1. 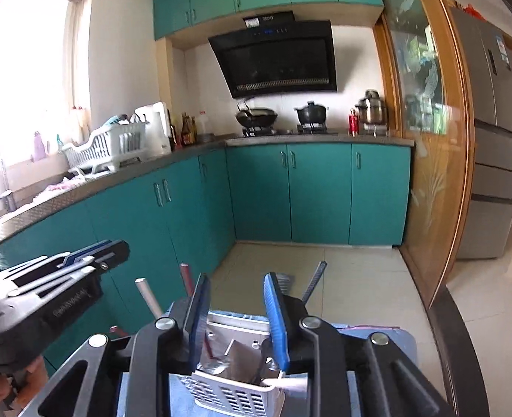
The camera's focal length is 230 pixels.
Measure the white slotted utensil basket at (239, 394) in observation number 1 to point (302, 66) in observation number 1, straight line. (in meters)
1.90 m
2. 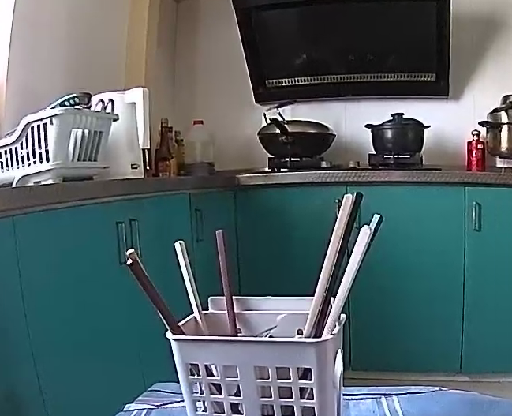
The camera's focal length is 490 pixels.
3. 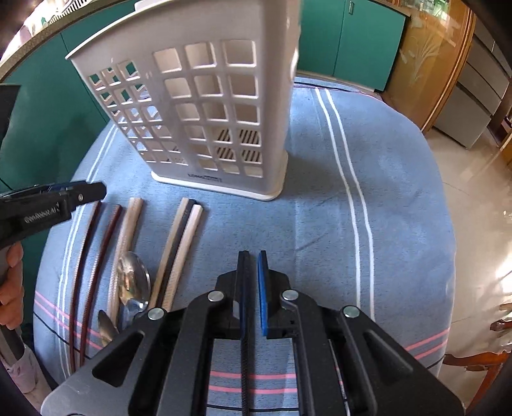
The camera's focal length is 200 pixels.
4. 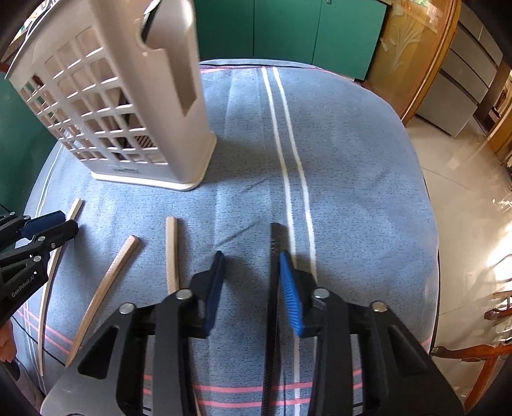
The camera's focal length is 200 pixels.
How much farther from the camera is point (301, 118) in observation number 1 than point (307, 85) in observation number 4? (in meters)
1.38 m
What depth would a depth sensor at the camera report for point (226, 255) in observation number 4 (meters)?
0.13 m
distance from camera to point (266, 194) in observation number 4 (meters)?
0.15 m
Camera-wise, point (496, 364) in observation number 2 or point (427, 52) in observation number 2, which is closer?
Point (496, 364) in observation number 2
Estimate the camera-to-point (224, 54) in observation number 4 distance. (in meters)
1.13 m
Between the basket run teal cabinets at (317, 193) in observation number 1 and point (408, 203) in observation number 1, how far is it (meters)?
0.69 m
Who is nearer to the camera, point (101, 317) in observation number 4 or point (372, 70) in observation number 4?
Point (101, 317) in observation number 4
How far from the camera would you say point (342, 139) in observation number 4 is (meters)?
0.17 m
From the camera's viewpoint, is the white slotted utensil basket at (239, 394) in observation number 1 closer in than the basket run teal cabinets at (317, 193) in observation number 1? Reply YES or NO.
YES
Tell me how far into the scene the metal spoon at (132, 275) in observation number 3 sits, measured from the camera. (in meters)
0.13 m
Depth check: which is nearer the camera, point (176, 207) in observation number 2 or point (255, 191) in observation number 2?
Point (176, 207) in observation number 2
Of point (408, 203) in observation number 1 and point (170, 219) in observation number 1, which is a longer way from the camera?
Point (408, 203) in observation number 1
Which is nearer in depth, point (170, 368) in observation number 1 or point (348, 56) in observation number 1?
Point (170, 368) in observation number 1
